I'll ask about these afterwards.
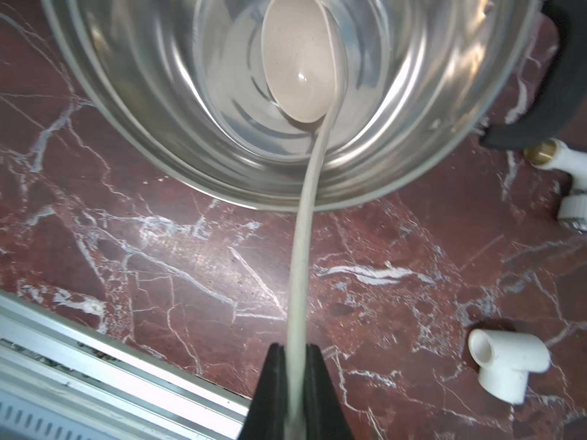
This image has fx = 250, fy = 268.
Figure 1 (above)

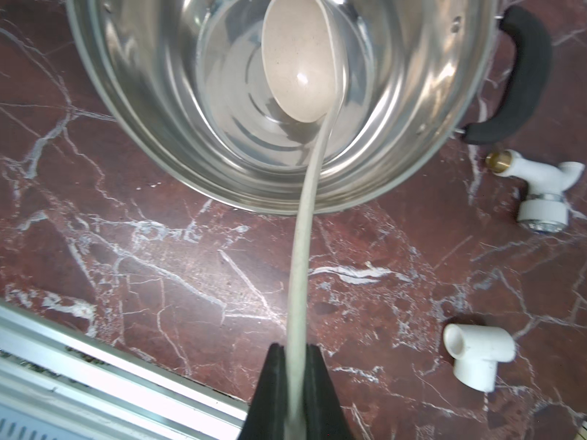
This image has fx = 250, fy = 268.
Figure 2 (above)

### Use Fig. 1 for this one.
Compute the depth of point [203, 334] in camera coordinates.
roughly 10.7 inches

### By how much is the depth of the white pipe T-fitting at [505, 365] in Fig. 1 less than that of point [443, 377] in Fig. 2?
2.4 inches

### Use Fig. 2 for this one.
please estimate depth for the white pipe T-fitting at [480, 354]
roughly 10.4 inches

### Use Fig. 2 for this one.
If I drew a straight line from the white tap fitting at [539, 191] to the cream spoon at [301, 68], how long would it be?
roughly 11.5 inches

